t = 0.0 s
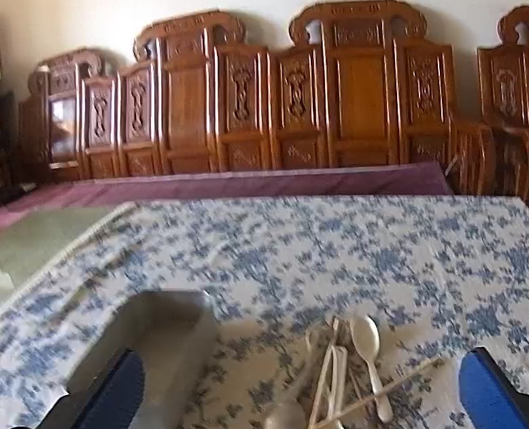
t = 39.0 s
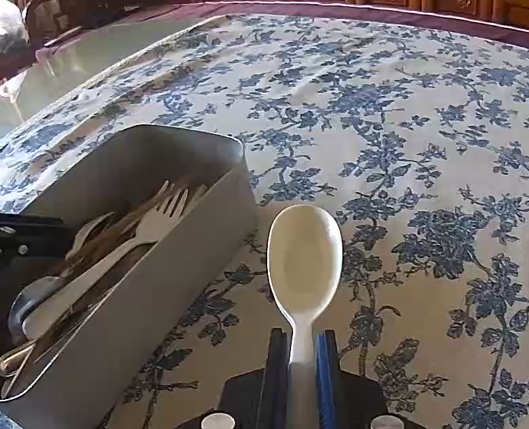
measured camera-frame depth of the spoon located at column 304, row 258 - 0.5 feet
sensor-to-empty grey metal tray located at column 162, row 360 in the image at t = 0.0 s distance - 1.6 feet
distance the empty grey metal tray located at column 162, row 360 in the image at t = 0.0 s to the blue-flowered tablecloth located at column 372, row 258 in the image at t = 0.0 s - 1.2 feet
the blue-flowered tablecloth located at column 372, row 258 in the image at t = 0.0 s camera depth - 2.2 feet
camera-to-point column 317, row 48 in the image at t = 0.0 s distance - 5.0 feet
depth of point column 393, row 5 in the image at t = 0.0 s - 4.5 feet
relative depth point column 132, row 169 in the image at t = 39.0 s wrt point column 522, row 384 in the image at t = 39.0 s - 0.5 feet
